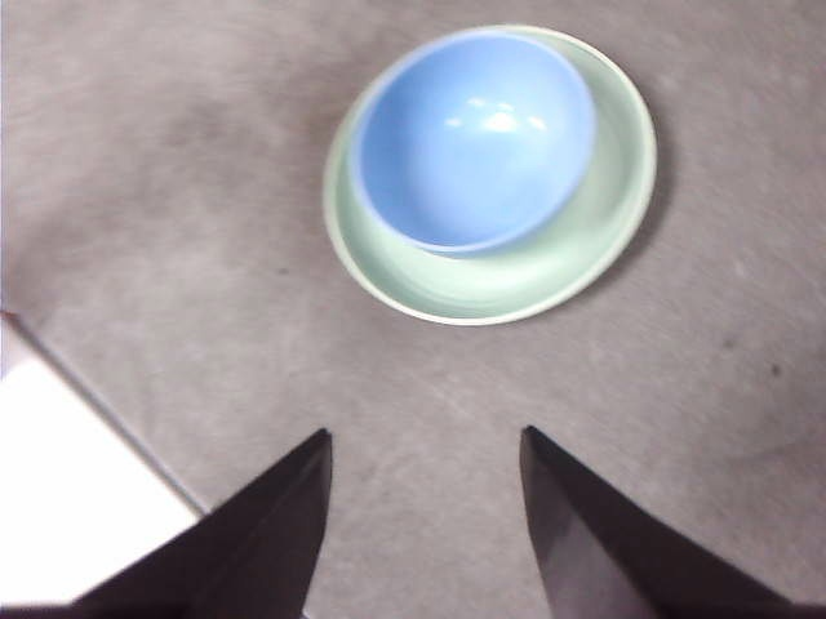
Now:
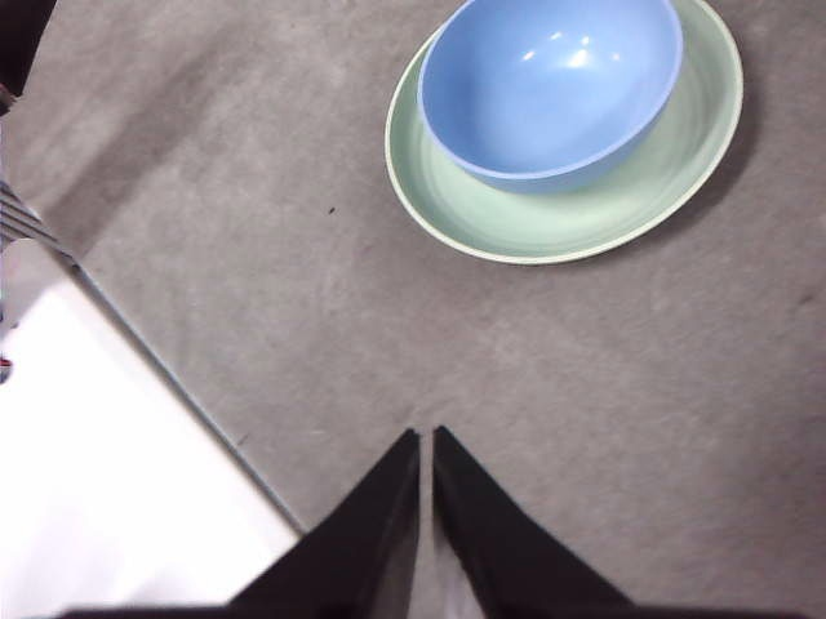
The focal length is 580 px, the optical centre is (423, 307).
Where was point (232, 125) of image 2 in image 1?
[178, 187]
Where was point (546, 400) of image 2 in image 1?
[500, 452]
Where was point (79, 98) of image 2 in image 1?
[19, 162]
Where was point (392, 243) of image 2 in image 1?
[345, 302]
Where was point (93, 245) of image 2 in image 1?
[50, 314]
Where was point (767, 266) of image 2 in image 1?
[690, 314]
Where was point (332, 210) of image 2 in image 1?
[283, 272]
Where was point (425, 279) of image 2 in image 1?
[379, 337]
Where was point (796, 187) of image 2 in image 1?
[713, 237]
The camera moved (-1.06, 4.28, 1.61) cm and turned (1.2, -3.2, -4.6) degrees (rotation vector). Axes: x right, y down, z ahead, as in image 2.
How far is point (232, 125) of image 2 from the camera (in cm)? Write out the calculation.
In image 1: (178, 187)
Lens distortion: small
Corrected for the turn = (178, 187) rotated by (-1.2, 3.2, 4.6) degrees = (226, 185)
Disparity in y = 185 - 125 = 60 px
Pixels from centre = 185 - 307 = -122 px
Depth = (focal length * move down - pixels from centre * move ahead) / disparity = (580 * 4.28 - (-122) * 1.61) / 60 = (2482.4 - (-196.42)) / 60 = 2678.82 / 60 = 44.6 cm
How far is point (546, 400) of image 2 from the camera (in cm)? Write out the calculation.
In image 1: (500, 452)
Lens distortion: small
Corrected for the turn = (500, 452) rotated by (-1.2, 3.2, 4.6) degrees = (521, 473)
Disparity in y = 473 - 400 = 73 px
Pixels from centre = 473 - 307 = 166 px
Depth = (focal length * move down - pixels from centre * move ahead) / disparity = (580 * 4.28 - 166 * 1.61) / 73 = (2482.4 - 267.26) / 73 = 2215.14 / 73 = 30.3 cm
